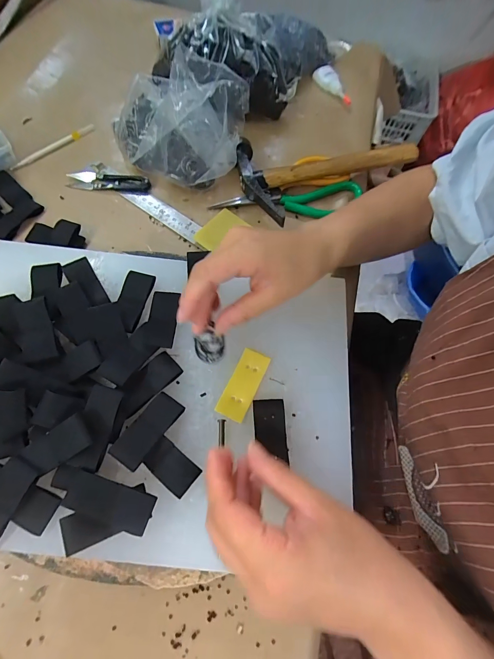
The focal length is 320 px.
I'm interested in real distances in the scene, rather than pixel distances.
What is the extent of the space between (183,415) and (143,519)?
0.252ft

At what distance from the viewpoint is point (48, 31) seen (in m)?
0.778

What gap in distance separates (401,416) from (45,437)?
28.4 centimetres

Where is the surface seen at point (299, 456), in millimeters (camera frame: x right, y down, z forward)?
(42, 101, 254)

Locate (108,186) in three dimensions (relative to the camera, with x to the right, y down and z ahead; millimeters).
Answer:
(-178, -184, 410)

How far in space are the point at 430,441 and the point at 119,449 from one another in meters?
0.233

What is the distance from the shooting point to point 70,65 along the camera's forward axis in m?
0.547

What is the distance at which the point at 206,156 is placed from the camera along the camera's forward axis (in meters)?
0.404

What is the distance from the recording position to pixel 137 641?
23.5 cm

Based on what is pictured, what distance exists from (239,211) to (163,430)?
0.280 m

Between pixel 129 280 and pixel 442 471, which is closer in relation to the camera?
pixel 442 471

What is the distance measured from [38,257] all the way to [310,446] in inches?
12.52

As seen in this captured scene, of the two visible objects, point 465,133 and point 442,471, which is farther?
point 465,133

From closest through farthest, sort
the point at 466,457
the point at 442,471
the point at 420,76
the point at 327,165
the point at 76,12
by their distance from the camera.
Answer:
the point at 466,457
the point at 442,471
the point at 327,165
the point at 76,12
the point at 420,76

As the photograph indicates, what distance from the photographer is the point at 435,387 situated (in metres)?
0.238

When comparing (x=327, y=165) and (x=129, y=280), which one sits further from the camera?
(x=327, y=165)

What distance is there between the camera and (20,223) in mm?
380

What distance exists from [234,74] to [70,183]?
246 millimetres

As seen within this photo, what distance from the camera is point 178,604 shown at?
0.803 ft

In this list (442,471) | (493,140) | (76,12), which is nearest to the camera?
(442,471)

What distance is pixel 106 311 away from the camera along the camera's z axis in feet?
0.931

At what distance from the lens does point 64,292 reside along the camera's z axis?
11.53 inches

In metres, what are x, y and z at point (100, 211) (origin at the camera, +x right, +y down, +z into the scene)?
(-0.181, -0.147, 0.395)
